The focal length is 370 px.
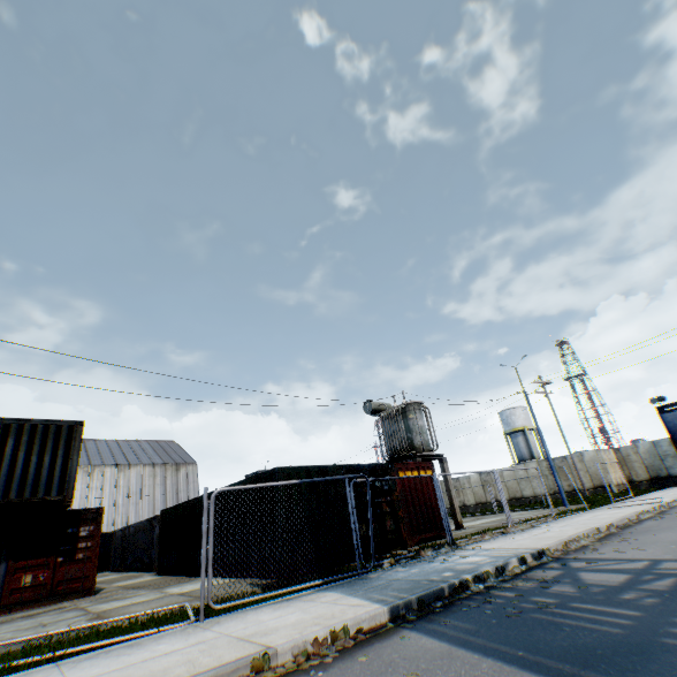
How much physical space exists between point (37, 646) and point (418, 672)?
6.97 meters

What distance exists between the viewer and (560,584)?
19.8 ft

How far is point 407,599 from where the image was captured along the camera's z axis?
570 centimetres

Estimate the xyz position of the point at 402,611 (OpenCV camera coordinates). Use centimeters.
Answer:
(99, 428, 554)

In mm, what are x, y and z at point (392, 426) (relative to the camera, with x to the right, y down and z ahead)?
(2989, 5132, 20478)

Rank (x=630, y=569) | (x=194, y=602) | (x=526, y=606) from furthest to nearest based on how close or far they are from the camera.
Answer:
(x=194, y=602)
(x=630, y=569)
(x=526, y=606)

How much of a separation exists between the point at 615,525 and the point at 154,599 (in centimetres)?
1423

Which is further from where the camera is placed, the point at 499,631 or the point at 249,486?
the point at 249,486

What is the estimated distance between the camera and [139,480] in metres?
46.4

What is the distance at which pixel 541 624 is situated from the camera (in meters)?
4.36

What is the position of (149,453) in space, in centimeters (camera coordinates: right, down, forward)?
(-2777, 1729, 5303)

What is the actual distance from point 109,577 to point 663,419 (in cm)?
4190

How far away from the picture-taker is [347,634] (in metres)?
4.82

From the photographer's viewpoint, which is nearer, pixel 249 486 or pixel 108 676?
pixel 108 676

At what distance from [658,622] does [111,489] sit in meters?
53.1

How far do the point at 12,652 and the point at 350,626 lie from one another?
556cm

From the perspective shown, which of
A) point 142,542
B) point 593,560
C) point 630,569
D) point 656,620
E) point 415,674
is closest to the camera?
point 415,674

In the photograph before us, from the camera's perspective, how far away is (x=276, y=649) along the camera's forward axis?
4.25 meters

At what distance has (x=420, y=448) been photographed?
18.9 meters

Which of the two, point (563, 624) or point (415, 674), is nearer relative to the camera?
point (415, 674)

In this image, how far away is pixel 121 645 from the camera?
5.43 meters

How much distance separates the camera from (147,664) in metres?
4.32

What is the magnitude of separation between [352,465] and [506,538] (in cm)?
541
